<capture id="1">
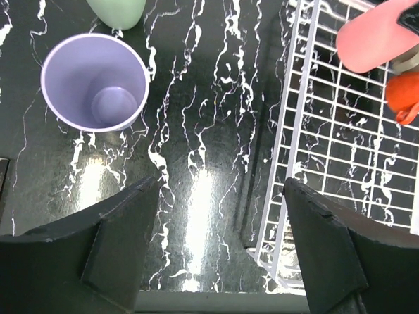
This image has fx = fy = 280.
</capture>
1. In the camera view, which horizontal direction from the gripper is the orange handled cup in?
right
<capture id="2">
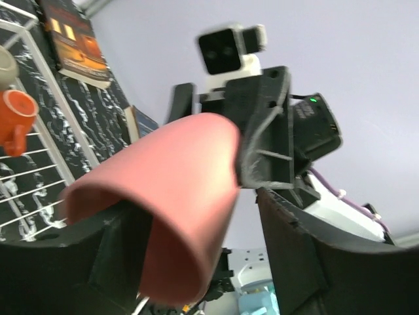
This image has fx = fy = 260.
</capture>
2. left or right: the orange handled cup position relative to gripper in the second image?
left
